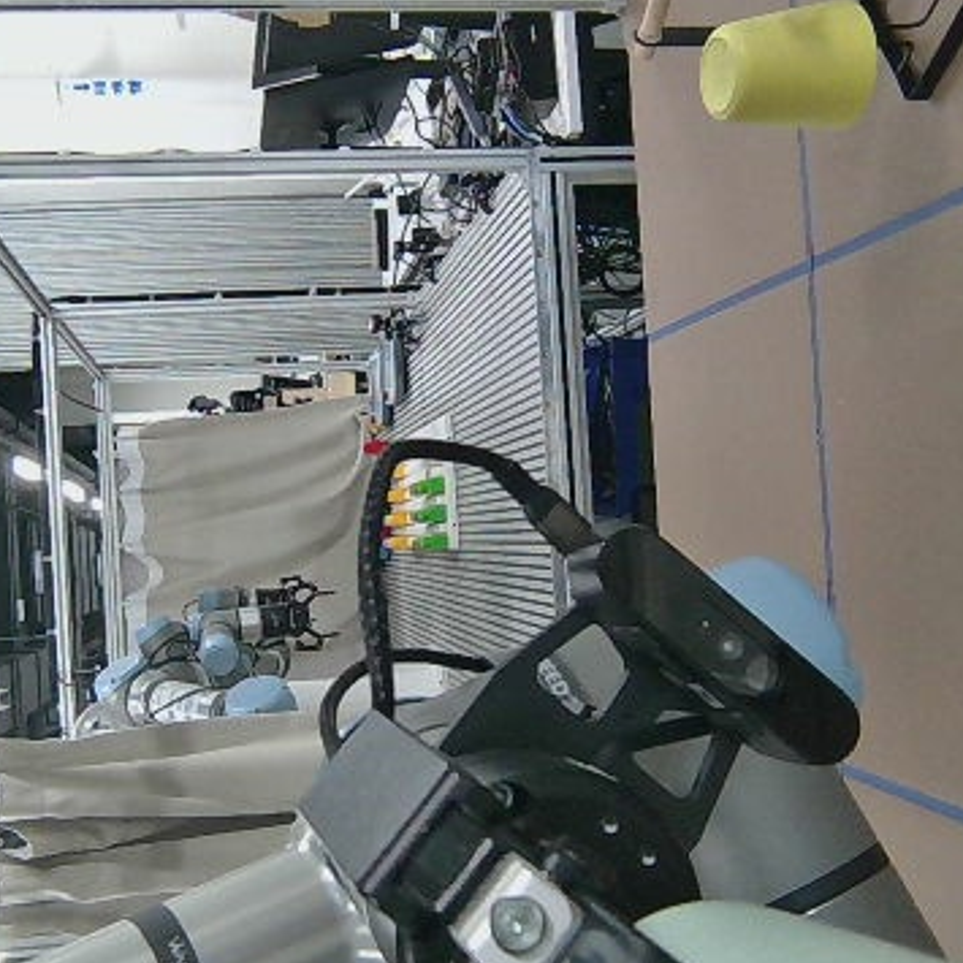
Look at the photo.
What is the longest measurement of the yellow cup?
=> approximately 10.0 centimeters
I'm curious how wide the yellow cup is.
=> approximately 6.5 centimeters
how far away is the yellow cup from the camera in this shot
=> approximately 73.5 centimeters
